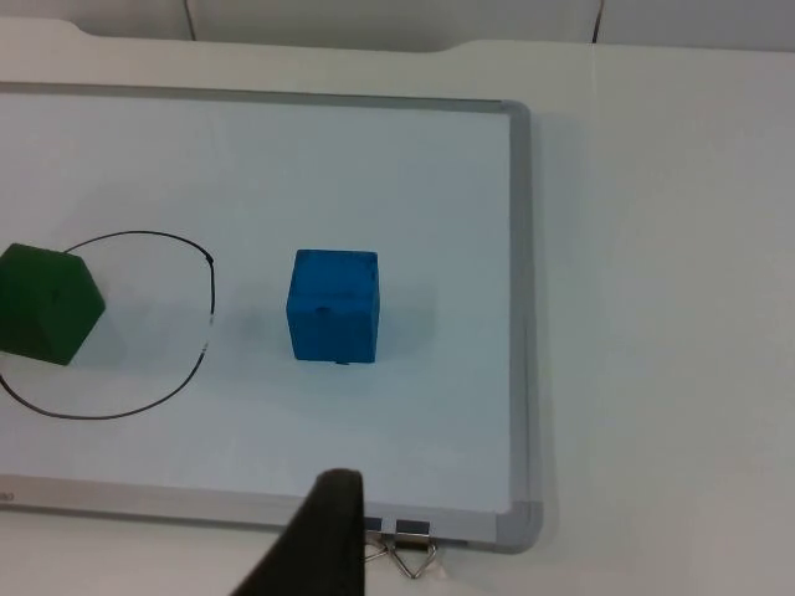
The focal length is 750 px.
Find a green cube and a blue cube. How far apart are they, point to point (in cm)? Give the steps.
Green cube: at (51, 298), depth ≈ 43.9 cm
Blue cube: at (332, 301), depth ≈ 42.9 cm
Gap in the image plane ≈ 16.2 cm
Depth gap = 43.9 − 42.9 = 1.0 cm
Straight-line distance = √(gap in the image plane² + depth gap²) = √(16.2² + 1.0²) = 16.2 cm
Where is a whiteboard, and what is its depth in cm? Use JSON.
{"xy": [257, 176], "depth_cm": 58.4}
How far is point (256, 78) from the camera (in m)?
0.685
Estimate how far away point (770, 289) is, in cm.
50.6
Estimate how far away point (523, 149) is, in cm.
59.8
